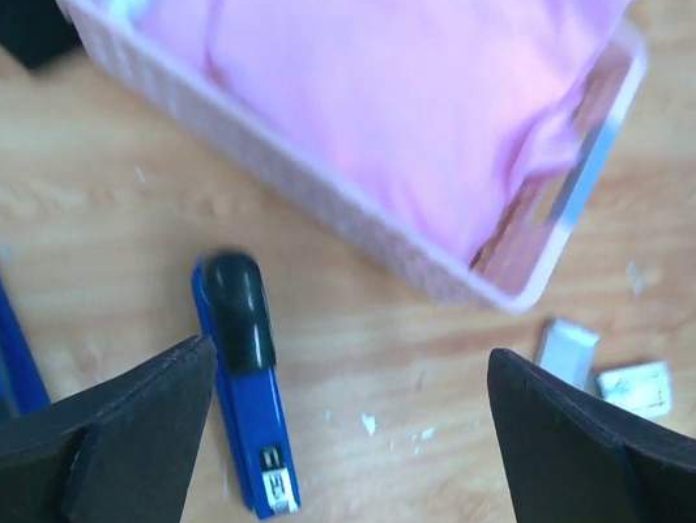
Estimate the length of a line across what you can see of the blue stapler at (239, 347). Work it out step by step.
True size: about 14.1 cm
Edges: (220, 252), (273, 515)
Size in pixels = sqrt((273 - 220)^2 + (515 - 252)^2) = 268 px
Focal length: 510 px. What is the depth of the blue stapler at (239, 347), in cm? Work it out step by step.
Distance = focal length * true size / size in pixels = 510 * 14.1 / 268 = 26.8 cm
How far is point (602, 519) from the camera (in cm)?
8.0
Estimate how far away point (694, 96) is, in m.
0.462
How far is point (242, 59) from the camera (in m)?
0.276
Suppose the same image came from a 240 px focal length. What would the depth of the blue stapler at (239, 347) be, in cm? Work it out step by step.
Distance = focal length * true size / size in pixels = 240 * 14.1 / 268 = 12.6 cm
